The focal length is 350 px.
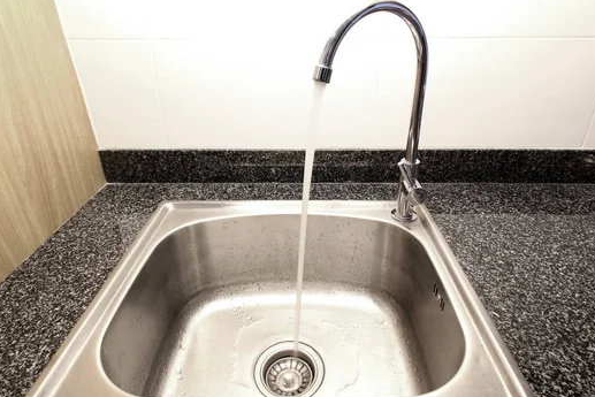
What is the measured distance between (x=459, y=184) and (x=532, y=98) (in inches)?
10.1

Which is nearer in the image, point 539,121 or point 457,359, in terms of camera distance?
point 457,359

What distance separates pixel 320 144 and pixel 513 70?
0.47m

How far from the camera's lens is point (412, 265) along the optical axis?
0.76m

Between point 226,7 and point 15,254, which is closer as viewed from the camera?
point 15,254

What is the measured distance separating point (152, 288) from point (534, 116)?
971 millimetres

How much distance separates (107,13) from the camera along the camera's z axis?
78 centimetres

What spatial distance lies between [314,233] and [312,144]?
31 cm

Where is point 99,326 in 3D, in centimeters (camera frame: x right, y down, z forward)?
(-30, 20, 53)

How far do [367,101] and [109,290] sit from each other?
2.27 feet

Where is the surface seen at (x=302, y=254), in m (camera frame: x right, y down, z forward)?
(0.01, 0.11, 0.68)

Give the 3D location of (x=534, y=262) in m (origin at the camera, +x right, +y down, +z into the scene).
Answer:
(0.44, 0.12, 0.67)

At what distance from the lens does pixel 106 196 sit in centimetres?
90

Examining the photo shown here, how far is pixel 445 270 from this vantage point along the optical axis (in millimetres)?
658

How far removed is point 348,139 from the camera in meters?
0.92

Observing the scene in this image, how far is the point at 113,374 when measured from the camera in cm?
53

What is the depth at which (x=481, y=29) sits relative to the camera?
0.81 metres

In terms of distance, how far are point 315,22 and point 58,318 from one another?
753 mm

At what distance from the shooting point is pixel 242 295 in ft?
2.81

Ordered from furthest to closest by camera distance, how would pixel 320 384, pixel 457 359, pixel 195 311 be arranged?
pixel 195 311 → pixel 320 384 → pixel 457 359

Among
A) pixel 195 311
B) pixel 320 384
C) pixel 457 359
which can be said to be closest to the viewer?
pixel 457 359

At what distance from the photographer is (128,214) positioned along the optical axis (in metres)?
0.83
